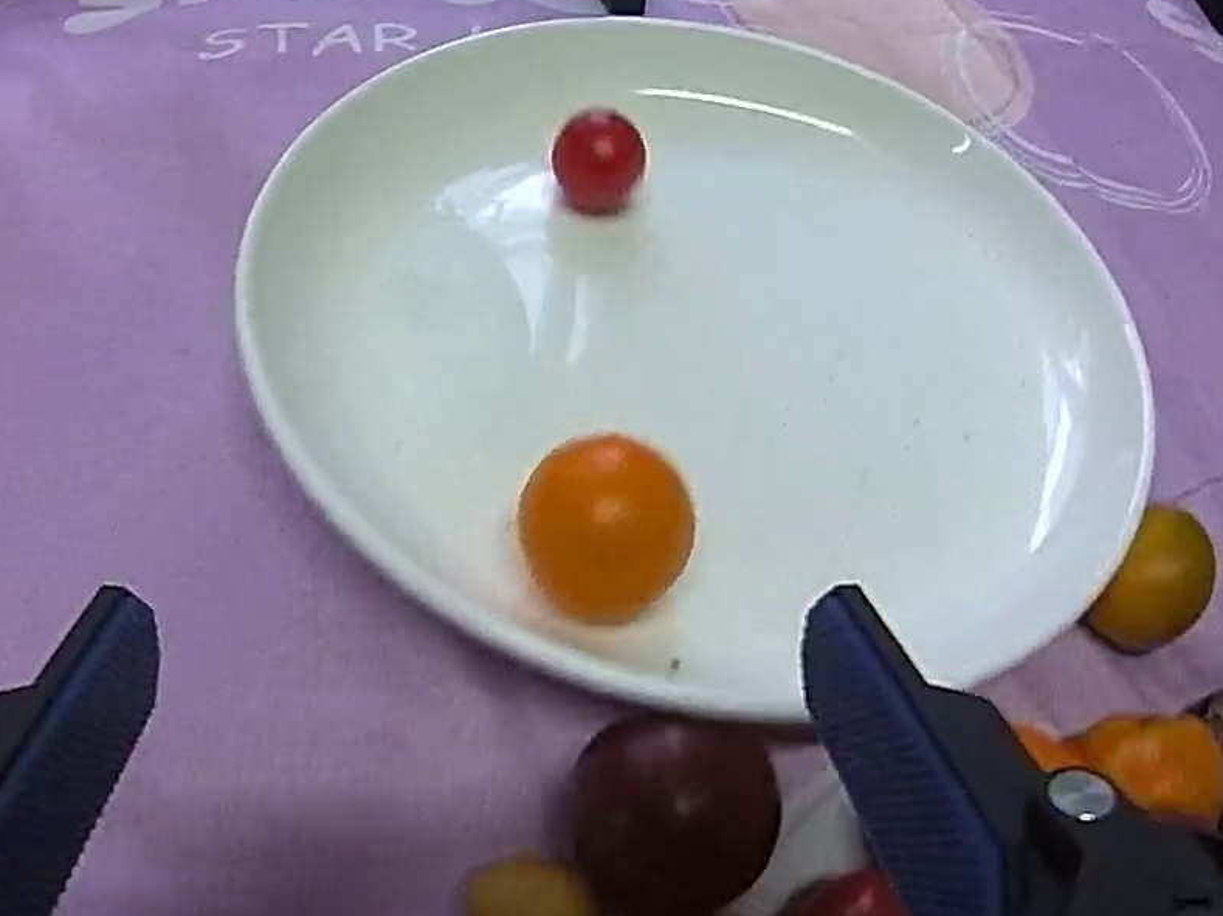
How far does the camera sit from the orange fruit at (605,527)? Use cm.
18.6 cm

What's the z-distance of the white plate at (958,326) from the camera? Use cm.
26.9 cm

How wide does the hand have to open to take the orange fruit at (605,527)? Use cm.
3.7 cm

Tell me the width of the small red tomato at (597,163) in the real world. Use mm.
29 mm

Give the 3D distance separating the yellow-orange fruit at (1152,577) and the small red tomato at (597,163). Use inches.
7.7 in

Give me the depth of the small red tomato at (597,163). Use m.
0.282 m

